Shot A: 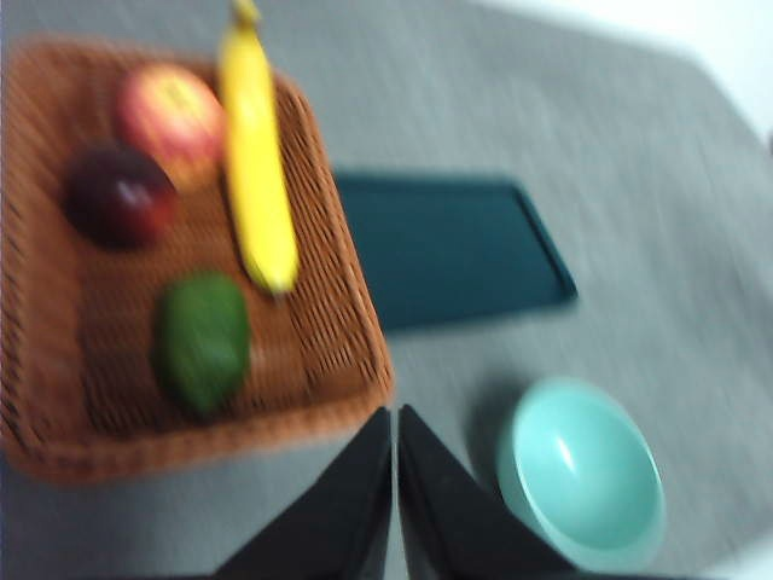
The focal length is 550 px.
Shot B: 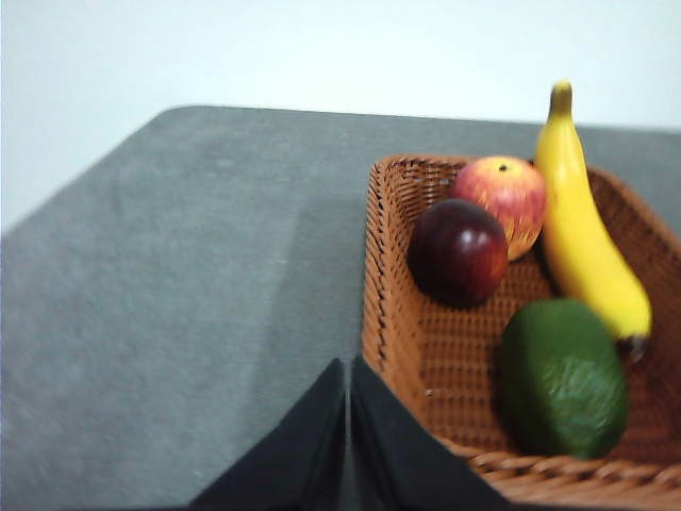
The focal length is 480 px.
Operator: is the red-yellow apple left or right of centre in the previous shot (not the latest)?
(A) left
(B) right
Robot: A
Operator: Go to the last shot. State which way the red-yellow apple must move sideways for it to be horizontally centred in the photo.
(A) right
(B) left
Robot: B
